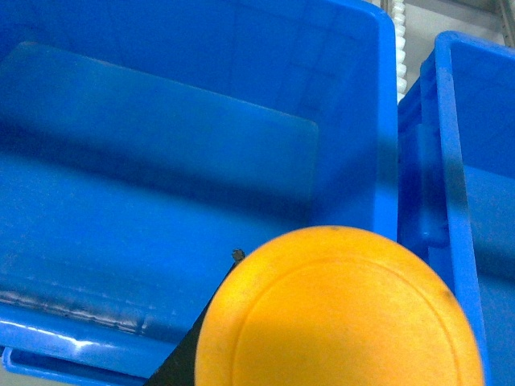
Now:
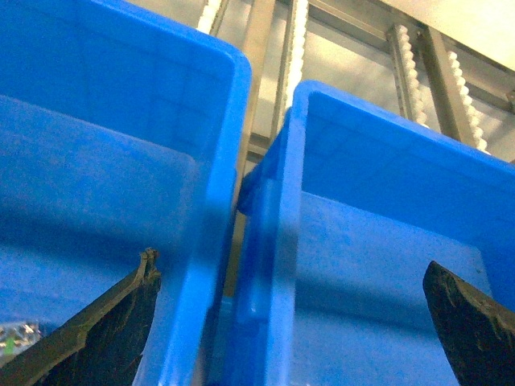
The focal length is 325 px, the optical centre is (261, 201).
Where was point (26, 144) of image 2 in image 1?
[180, 116]
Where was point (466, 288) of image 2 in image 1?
on the gripper
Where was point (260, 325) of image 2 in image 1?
[430, 249]
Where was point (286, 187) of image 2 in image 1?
[443, 126]
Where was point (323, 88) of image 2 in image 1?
[463, 37]
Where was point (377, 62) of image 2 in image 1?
[478, 24]
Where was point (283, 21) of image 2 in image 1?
out of view
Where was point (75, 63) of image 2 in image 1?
[227, 39]
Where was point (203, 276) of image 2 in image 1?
[389, 196]
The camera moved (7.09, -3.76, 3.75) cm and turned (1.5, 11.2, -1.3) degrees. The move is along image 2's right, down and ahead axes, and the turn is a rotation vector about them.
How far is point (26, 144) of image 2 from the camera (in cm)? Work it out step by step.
Match in image 1: (180, 116)
Lens distortion: small
Without the rotation = (180, 116) rotated by (-1.5, -11.2, 1.3) degrees = (111, 117)
Parallax in x = 111 − 26 = 85 px
Pixels from centre = 111 − 261 = -150 px
Depth = (focal length × move right − pixels from centre × move ahead) ÷ parallax = (325 × 7.09 − (-150) × 3.75) ÷ 85 = (2304.25 − (-562.5)) ÷ 85 = 2866.75 ÷ 85 = 33.7 cm
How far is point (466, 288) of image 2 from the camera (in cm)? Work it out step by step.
Match in image 1: it moves with the camera, so can't triangulate
Depth ≈ 8.4 cm
